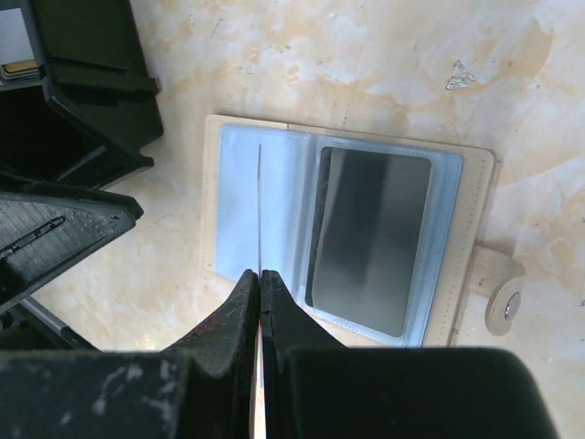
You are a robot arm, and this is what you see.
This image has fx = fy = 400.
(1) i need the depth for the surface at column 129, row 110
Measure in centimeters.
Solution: 25.1 cm from the camera.
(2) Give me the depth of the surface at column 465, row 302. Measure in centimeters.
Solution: The camera is 18.0 cm from the surface at column 465, row 302.
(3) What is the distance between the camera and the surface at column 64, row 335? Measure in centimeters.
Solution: The depth is 40.6 cm.
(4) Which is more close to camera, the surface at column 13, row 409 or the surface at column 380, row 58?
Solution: The surface at column 13, row 409 is closest.
